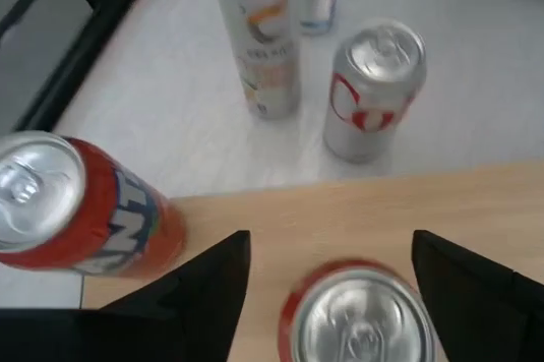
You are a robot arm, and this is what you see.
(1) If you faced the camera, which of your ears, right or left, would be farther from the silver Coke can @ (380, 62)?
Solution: Right
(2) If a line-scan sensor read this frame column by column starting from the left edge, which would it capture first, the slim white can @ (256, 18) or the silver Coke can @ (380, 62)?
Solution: The slim white can
